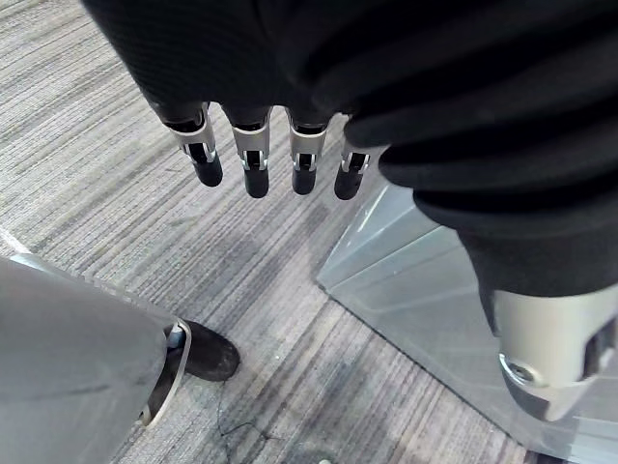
(1) From where this photo was taken, how far away is point [231, 100]?
Solution: 8.1 centimeters
(2) distance camera point [161, 274]
Solution: 50.2 centimeters
(3) From the camera, how far is point [91, 223]?
Solution: 50.8 centimeters
(4) Does point [131, 142] fall at a range of less than 30 centimeters from the camera?
Solution: No
(5) How far is point [95, 193] from me, looking through this camera?
Solution: 52.4 centimeters
(6) camera to point [82, 73] distance pls
Solution: 59.9 centimeters
